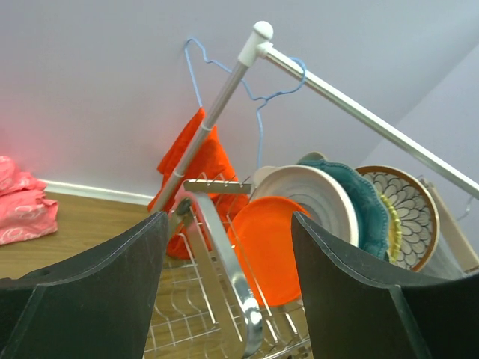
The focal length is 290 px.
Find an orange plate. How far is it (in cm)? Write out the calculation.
Location: (262, 224)
Opposite edges: (260, 304), (269, 196)
Size in pixels = √((269 - 260)² + (304 - 196)²) = 108 px
Real size ≈ 14.8 cm
Distance = focal length · real size / size in pixels = 290 · 14.8 / 108 = 39.7 cm
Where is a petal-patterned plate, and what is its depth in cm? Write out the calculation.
Location: (412, 200)
Opposite edges: (387, 167), (426, 262)
Size in pixels = √((426 - 387)² + (262 - 167)²) = 103 px
Real size ≈ 16.0 cm
Distance = focal length · real size / size in pixels = 290 · 16.0 / 103 = 45.0 cm
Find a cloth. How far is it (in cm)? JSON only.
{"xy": [210, 162], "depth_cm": 58.3}
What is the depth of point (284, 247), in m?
0.403
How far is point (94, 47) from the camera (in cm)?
54.5
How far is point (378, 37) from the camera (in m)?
0.677
